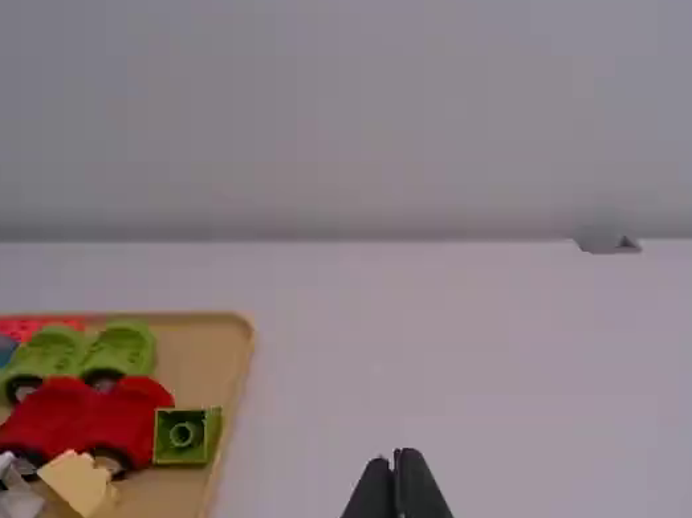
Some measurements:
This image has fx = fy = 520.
Q: what is distance of the tan tray seen at <210, 349> to the camera
Measure in metres.
A: 0.406m
Q: Where is the cream wedge seen at <80, 494> relative to my fingertips, in my own frame? Measure in metres.
A: left by 0.161m, down by 0.135m, forward by 0.120m
Q: What's the lateral misalignment of the red car seen at <130, 419> relative to the jaws? Measure in metres.
A: left by 0.159m
